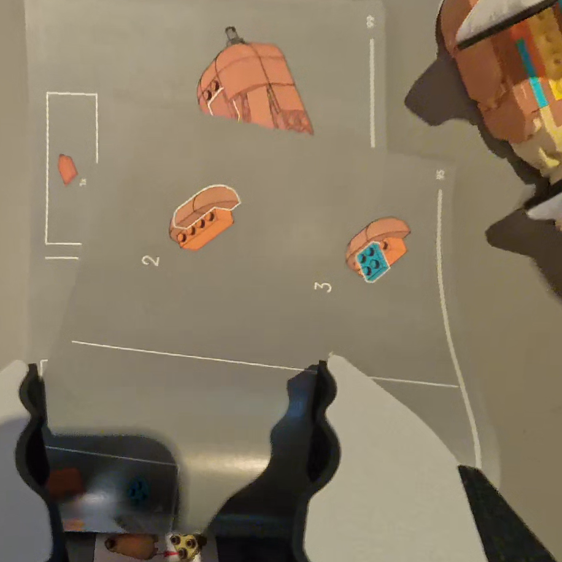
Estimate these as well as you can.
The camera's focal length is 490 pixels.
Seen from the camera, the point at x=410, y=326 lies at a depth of 17.9 cm.
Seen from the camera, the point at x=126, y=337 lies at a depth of 14.3 cm.
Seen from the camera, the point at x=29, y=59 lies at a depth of 17.9 cm.
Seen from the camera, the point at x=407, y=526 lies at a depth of 7.5 cm.
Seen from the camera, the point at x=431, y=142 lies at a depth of 21.4 cm.
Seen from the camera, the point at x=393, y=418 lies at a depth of 10.3 cm.
